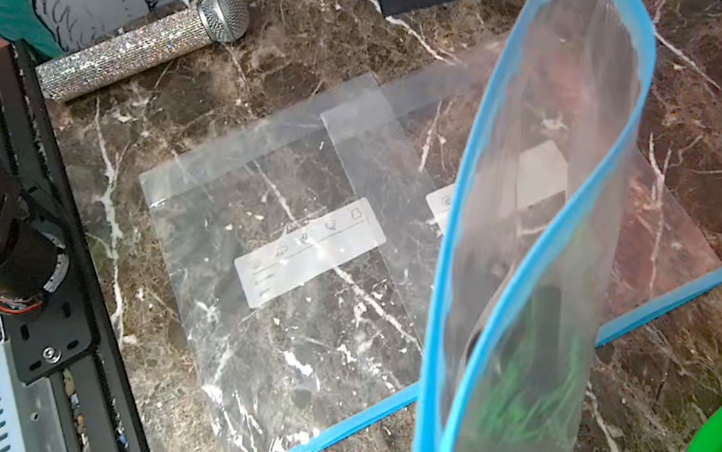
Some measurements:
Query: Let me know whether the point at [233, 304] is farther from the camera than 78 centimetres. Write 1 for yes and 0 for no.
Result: 0
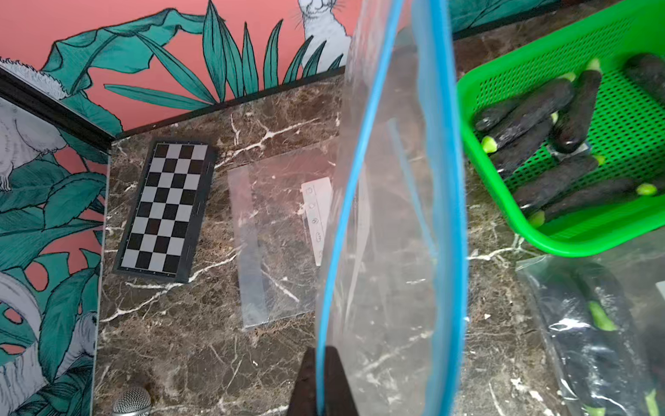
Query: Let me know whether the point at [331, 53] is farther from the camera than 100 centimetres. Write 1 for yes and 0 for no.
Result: 0
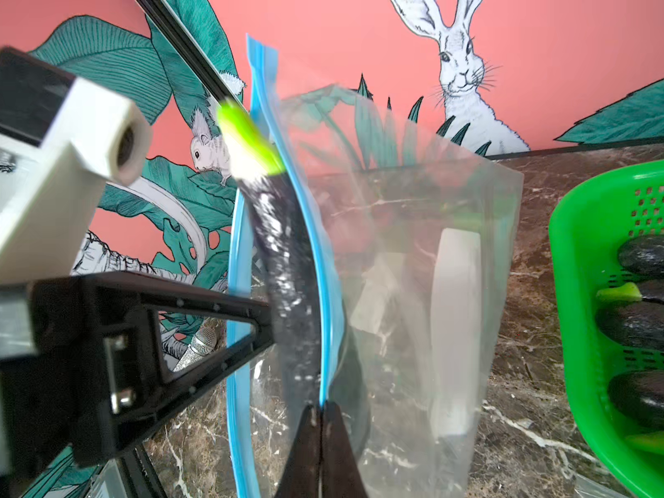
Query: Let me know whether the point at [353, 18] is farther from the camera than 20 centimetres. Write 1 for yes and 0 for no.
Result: 1
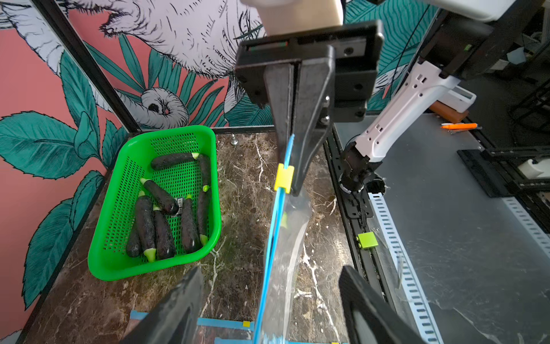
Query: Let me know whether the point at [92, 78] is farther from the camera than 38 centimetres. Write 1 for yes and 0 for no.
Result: 1
